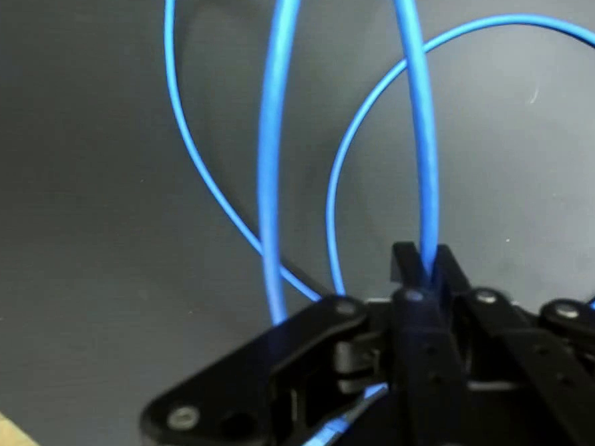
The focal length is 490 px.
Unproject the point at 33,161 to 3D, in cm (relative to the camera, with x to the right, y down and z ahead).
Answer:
(-21.8, -5.1, 42.4)

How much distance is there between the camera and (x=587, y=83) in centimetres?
31.2

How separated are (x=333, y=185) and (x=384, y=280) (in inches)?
3.17

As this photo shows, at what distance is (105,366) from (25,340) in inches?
3.07

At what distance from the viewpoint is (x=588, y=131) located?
1.031 feet

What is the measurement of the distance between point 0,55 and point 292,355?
17.09 inches

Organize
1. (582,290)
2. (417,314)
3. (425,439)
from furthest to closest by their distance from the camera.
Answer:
(582,290)
(417,314)
(425,439)

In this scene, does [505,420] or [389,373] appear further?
[389,373]

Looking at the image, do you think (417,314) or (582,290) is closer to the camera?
(417,314)

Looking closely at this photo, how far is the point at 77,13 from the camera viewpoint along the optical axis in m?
0.40

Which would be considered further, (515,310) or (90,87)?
(90,87)

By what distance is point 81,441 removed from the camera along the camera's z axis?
44.3 cm

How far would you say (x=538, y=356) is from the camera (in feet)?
0.30

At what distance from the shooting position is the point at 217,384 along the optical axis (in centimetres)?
9.4

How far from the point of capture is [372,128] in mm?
351

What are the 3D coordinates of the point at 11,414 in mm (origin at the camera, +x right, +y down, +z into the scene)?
(-254, 171, 458)

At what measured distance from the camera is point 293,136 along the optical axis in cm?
36.6

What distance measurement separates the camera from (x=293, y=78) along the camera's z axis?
1.187ft

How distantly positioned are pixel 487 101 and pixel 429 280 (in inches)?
9.03

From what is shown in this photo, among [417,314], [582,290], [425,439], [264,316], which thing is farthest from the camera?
[264,316]

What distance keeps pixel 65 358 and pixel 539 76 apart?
436 mm

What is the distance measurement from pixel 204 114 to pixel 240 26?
0.07m

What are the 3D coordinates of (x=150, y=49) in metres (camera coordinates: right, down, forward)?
(-0.113, -0.134, 0.388)
